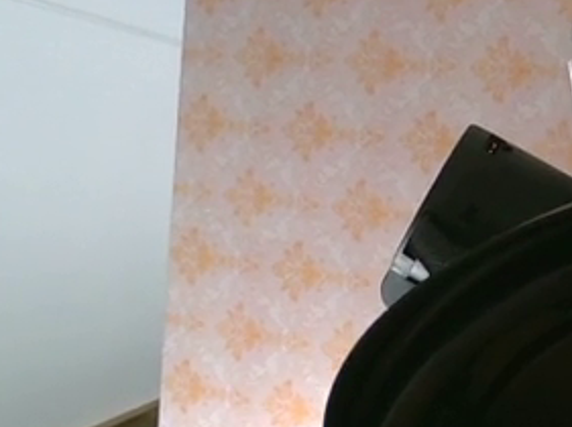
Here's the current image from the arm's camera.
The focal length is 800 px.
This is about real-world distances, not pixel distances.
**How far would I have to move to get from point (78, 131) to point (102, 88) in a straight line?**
Roughly 166 mm in a straight line.

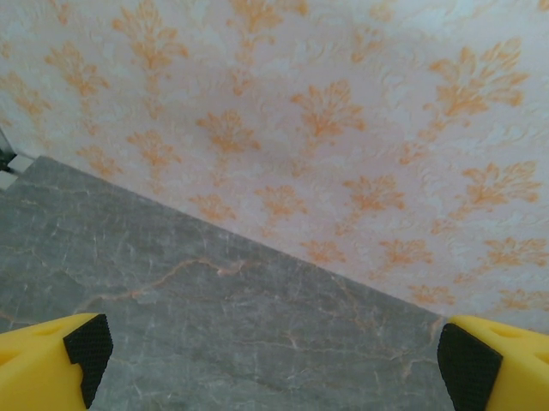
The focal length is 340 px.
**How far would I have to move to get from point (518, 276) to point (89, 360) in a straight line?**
Roughly 388 mm in a straight line.

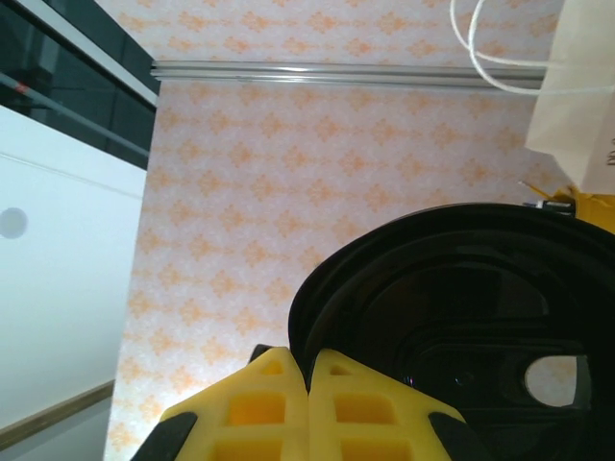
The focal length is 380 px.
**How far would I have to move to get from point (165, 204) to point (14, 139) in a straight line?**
Roughly 1336 mm in a straight line.

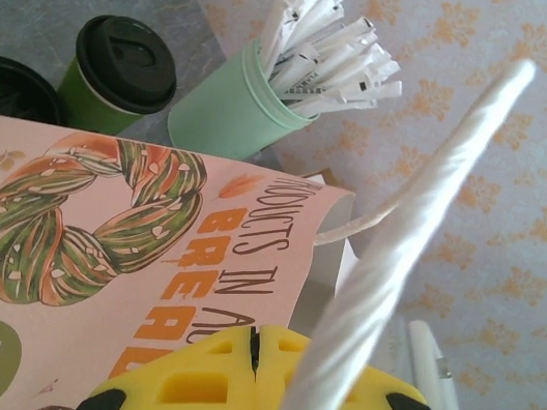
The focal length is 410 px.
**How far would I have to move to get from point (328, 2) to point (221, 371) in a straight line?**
Roughly 416 mm in a straight line.

